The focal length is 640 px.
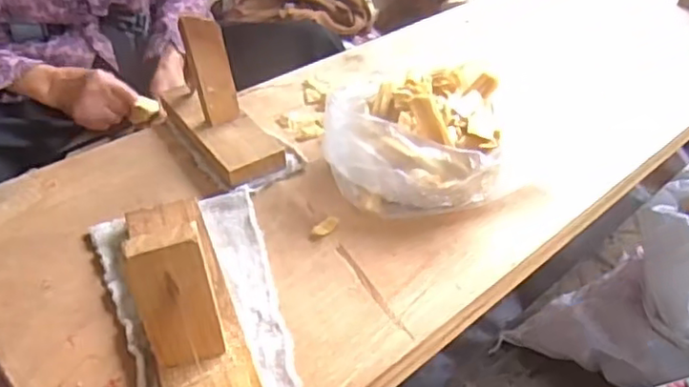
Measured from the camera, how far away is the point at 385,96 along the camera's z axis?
0.618 meters

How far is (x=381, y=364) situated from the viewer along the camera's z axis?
0.454 metres

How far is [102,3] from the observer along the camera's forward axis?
3.027 feet

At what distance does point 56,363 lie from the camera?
46.5 centimetres

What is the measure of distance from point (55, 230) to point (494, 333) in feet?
2.338

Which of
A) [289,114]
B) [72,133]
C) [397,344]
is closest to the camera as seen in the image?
[397,344]

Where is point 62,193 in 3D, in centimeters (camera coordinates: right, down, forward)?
(-25.8, -0.1, 61.6)

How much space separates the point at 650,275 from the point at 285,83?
0.604 metres

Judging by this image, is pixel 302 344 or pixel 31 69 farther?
pixel 31 69

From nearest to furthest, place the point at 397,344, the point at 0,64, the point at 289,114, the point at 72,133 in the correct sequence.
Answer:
the point at 397,344 → the point at 289,114 → the point at 0,64 → the point at 72,133

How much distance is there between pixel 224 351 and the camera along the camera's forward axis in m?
0.434

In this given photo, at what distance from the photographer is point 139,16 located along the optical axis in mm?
994

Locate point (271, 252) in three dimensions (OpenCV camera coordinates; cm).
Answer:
(-6.1, 5.0, 54.9)

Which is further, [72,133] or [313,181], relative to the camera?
[72,133]

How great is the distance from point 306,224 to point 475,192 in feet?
0.504

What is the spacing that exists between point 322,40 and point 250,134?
1.115 ft

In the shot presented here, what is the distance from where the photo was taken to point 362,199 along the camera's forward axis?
1.911 ft

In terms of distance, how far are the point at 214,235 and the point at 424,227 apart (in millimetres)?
183

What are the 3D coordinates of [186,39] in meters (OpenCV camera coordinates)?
(-0.142, -0.139, 0.594)

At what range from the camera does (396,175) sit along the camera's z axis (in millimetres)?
564

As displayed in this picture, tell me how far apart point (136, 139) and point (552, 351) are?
2.278 ft

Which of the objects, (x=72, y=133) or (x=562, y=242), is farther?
(x=72, y=133)

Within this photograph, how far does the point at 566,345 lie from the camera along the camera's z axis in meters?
0.983
